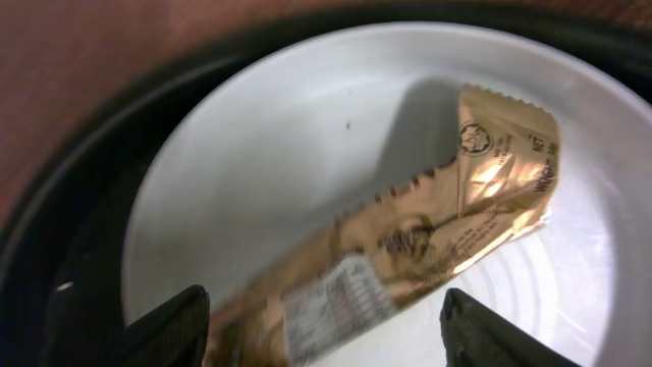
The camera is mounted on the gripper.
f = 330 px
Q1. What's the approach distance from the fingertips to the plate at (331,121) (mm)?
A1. 40

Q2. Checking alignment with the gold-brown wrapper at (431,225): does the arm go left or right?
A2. right

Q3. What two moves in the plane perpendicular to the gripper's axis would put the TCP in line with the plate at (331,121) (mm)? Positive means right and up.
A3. (3, 43)

